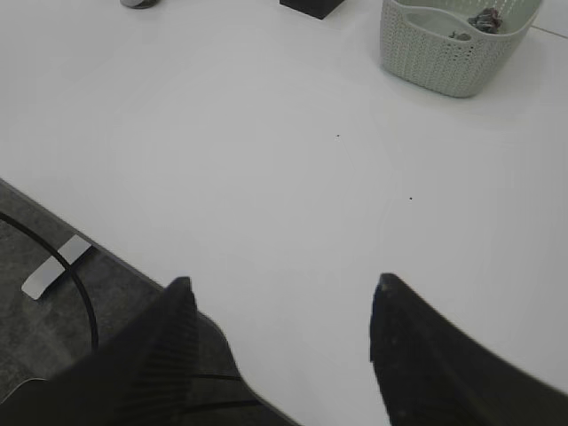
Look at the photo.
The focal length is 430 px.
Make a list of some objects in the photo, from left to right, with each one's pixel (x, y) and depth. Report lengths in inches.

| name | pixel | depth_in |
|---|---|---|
| gray plastic basket | [431, 44] | 18.0 |
| dark crumpled object | [489, 20] | 22.1 |

